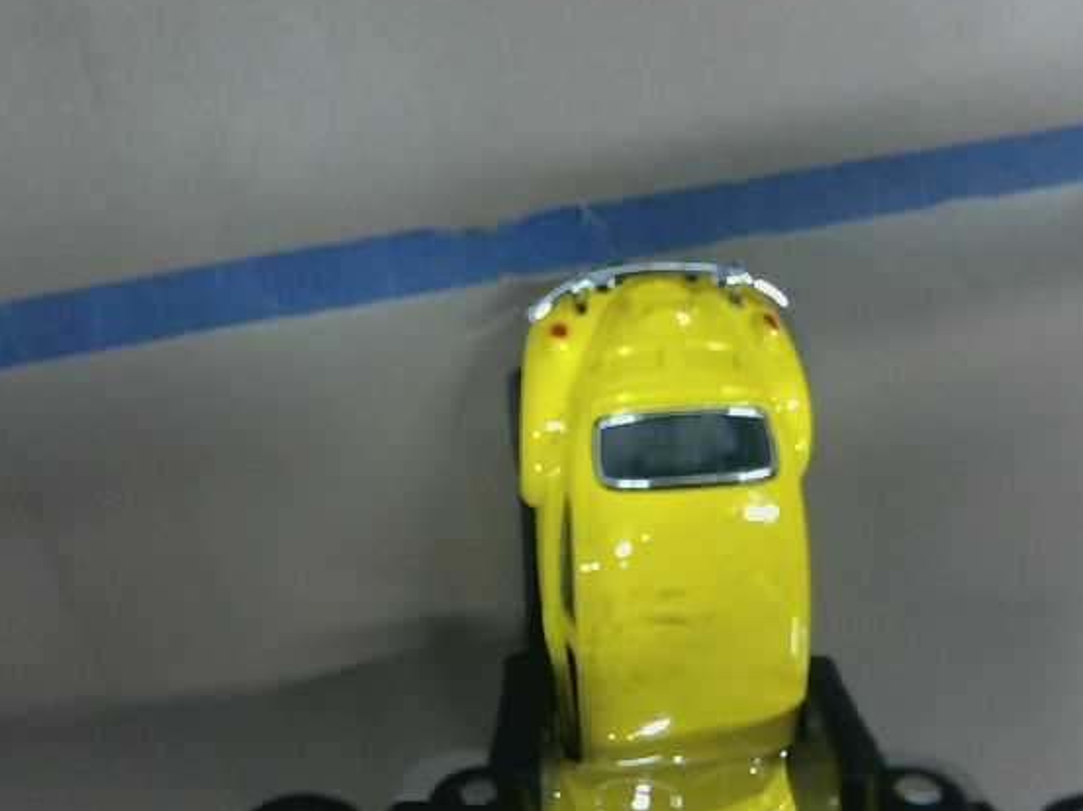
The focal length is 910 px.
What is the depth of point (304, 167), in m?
0.142
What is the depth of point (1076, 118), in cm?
15.9
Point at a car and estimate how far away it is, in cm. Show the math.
Location: (666, 420)
Endpoints: (535, 556), (807, 556)
Apparent size = 807 - 535 = 272 px
Real size ≈ 4.1 cm
Distance from the camera = focal length · real size / apparent size = 910 · 4.1 / 272 = 13.7 cm
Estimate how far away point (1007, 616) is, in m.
0.185
